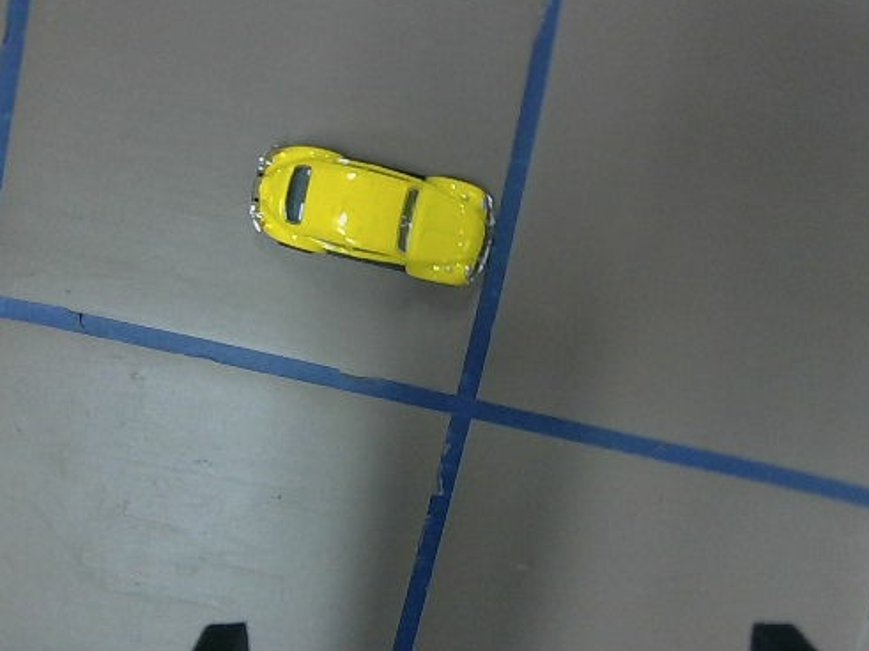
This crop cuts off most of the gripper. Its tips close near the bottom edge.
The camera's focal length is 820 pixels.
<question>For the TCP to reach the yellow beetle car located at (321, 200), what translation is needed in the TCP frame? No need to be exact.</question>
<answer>Left: 6cm, up: 10cm, forward: 21cm</answer>
